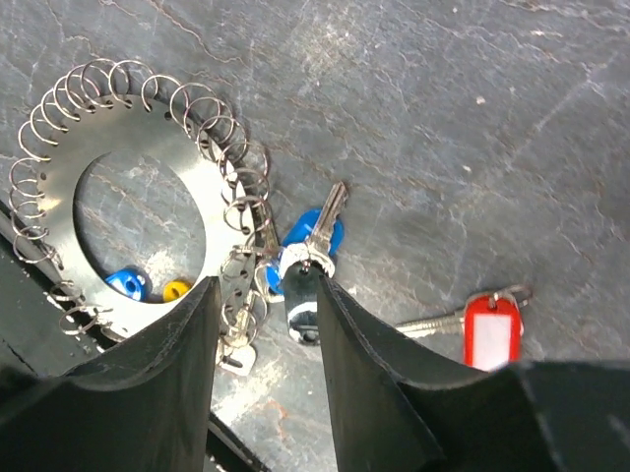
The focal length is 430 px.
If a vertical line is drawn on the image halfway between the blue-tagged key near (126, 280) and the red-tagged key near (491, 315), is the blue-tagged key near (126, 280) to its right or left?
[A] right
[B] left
[B]

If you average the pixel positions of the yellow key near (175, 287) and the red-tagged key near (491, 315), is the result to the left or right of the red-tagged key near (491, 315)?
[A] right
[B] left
[B]

